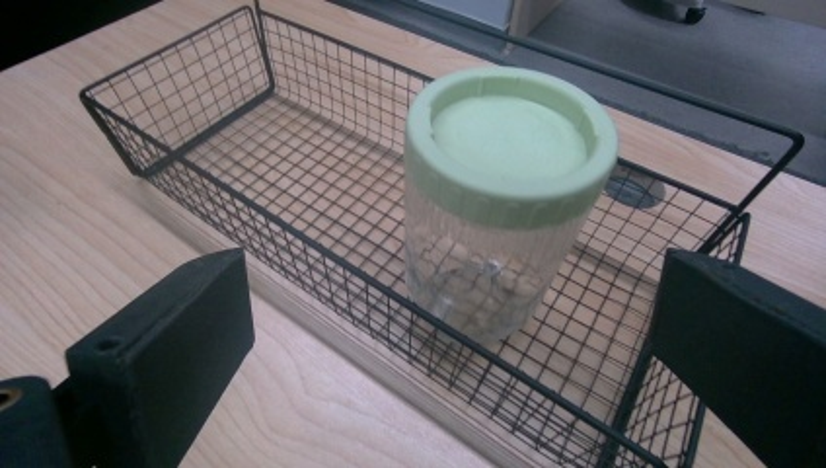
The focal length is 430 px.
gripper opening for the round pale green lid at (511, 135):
7 cm
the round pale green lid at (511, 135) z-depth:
17 cm
